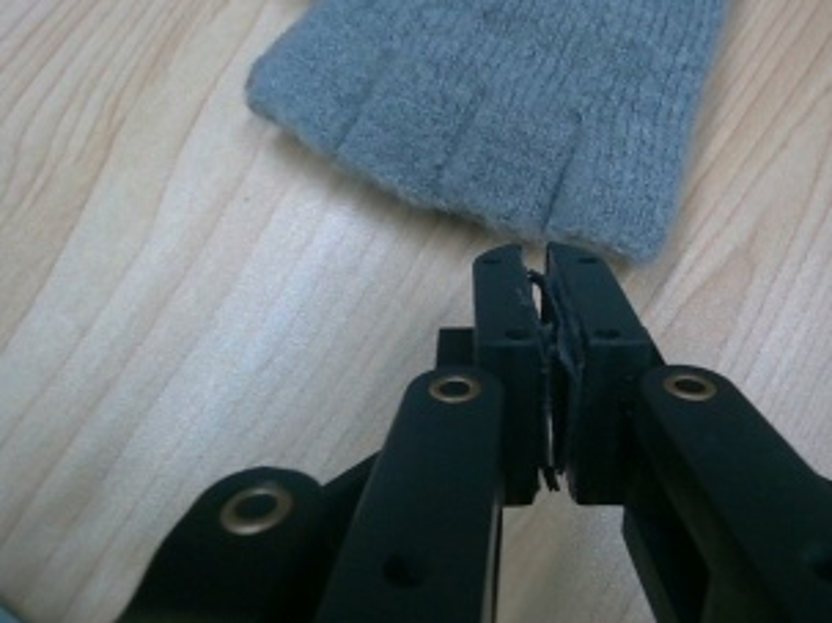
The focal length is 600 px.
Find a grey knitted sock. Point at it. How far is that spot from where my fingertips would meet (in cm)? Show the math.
Where the fingertips would meet: at (520, 281), depth ≈ 10.8 cm
Grey knitted sock: at (495, 91), depth ≈ 12.1 cm
Ahead = object depth − fingertip depth = 12.1 − 10.8 = 1.3 cm
Right of the fingertips ≈ -0.4 cm
Down from the fingertips ≈ -3.9 cm
Total distance = √(ahead² + right² + down²) = √(1.3² + (-0.4)² + (-3.9)²) = 4.1 cm
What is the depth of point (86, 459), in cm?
11.5
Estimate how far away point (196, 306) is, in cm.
12.4
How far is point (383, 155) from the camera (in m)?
0.122
